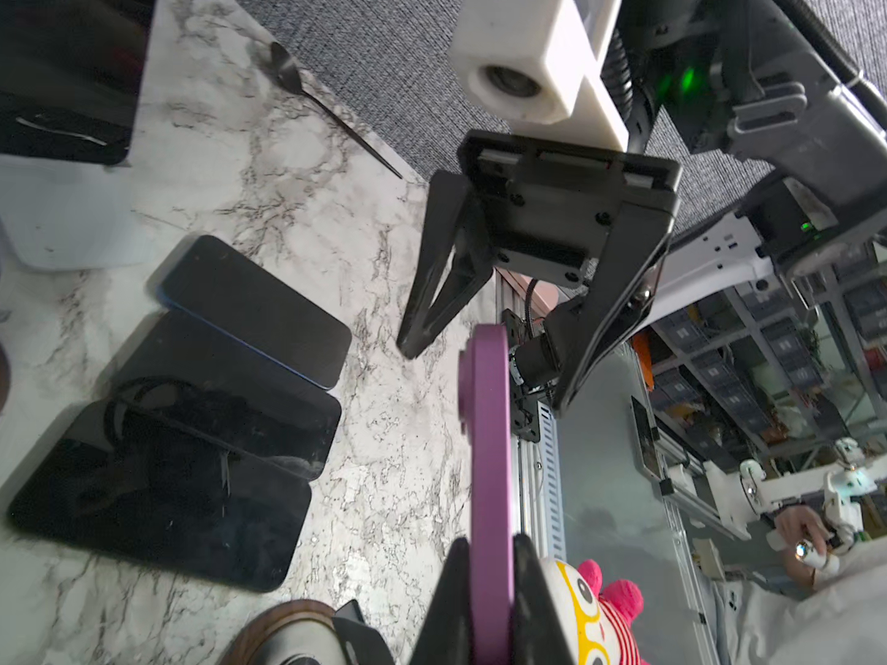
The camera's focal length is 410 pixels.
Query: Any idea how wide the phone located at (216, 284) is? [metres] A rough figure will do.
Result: 0.06 m.
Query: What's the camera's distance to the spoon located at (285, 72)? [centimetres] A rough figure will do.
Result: 49 cm.
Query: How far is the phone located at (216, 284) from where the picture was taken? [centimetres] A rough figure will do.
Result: 32 cm.
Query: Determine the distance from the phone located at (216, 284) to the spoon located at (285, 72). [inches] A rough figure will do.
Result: 12 in.
